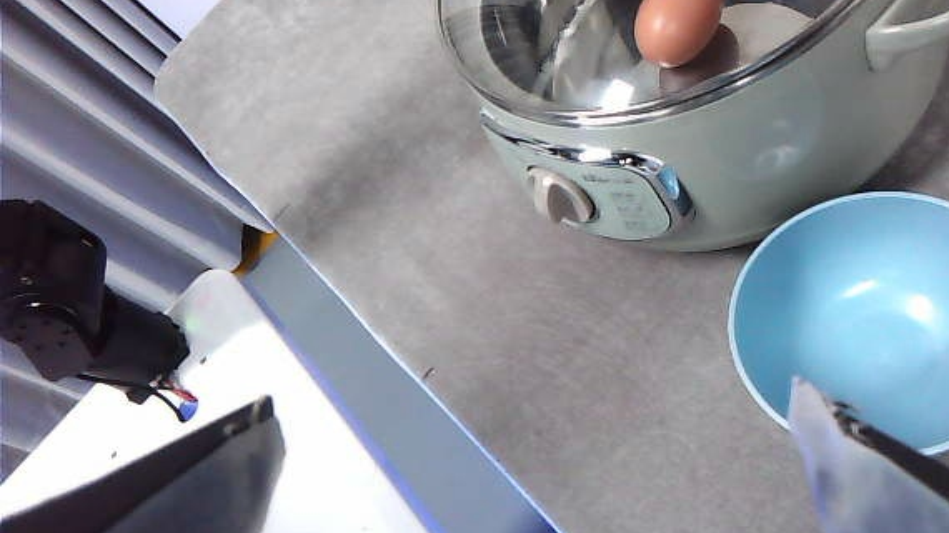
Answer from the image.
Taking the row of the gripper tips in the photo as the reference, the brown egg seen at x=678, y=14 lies above it.
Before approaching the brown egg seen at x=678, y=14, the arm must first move 7.0 centimeters to the right and 5.5 centimeters up.
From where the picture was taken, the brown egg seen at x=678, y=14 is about 39.6 centimeters away.
